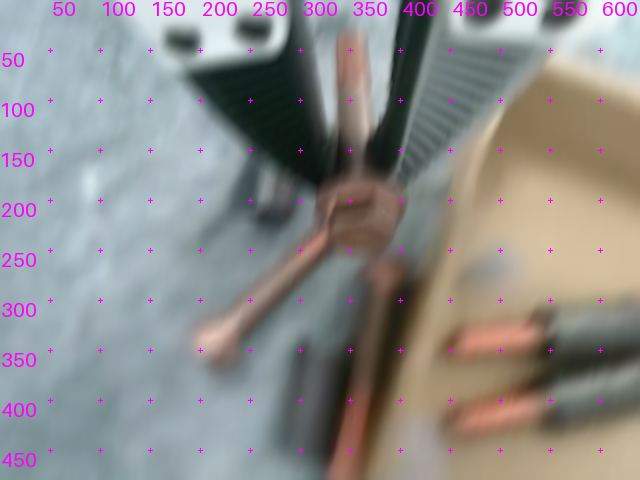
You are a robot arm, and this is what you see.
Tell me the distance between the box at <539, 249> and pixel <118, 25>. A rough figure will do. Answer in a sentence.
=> A string stretched from the box at <539, 249> to pixel <118, 25> would measure 7 in.
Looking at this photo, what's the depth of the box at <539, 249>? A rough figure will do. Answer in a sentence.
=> By my estimate, the box at <539, 249> is 7 in from the camera.
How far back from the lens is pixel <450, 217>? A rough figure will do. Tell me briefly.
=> Along the camera's viewing axis, pixel <450, 217> is 6 in out.
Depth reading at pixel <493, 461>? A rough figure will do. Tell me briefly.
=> Pixel <493, 461> has a depth from the camera of 6 in.
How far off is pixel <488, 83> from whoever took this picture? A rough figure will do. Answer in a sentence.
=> The estimated depth of pixel <488, 83> from the camera is 3 in.
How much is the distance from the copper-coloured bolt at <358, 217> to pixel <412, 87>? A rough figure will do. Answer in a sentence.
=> The distance separating the copper-coloured bolt at <358, 217> and pixel <412, 87> is roughly 1 in.
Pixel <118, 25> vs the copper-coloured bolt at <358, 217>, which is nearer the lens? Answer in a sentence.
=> In the depth comparison of pixel <118, 25> and the copper-coloured bolt at <358, 217>, the closer one is the copper-coloured bolt at <358, 217>.
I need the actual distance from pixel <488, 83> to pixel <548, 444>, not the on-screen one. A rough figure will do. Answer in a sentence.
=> The actual distance between pixel <488, 83> and pixel <548, 444> is close to 5 in.
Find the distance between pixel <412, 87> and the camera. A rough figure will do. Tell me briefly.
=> The distance between the lens and pixel <412, 87> is 3 in.
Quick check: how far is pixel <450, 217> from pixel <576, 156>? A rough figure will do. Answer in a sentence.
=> The real-world distance between pixel <450, 217> and pixel <576, 156> is approximately 3 in.
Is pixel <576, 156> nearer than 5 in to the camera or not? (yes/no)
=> no
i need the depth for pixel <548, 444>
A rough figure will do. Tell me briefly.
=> The distance from the camera to pixel <548, 444> is 6 in.
